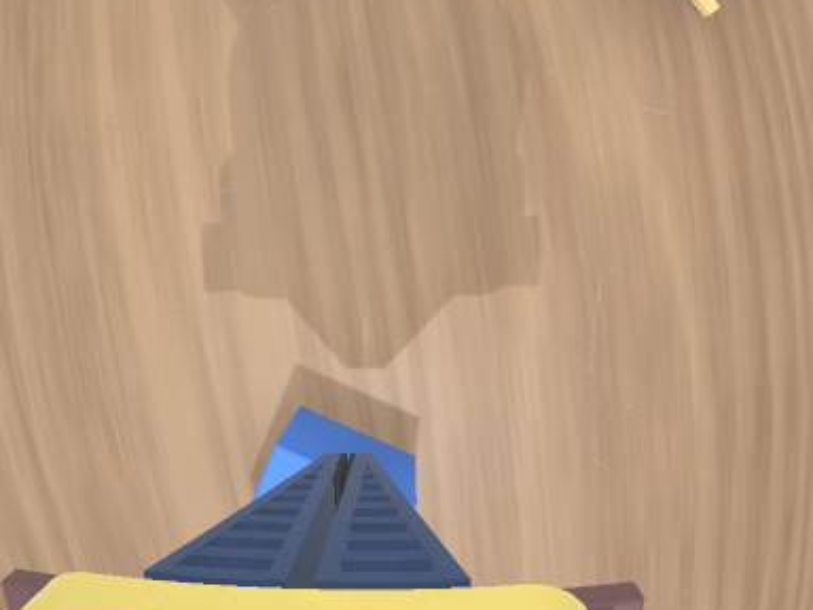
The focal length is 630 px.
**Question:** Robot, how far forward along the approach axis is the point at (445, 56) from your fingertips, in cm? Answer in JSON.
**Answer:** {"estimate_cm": 5.8}

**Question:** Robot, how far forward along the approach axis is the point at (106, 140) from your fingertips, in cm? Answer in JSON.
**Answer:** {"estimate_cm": 5.9}

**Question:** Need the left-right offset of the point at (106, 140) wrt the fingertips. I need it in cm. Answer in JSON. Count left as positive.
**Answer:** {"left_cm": 9.7}

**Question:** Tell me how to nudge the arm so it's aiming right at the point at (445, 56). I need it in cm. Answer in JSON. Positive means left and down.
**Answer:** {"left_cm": -2.9, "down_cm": -12.6}

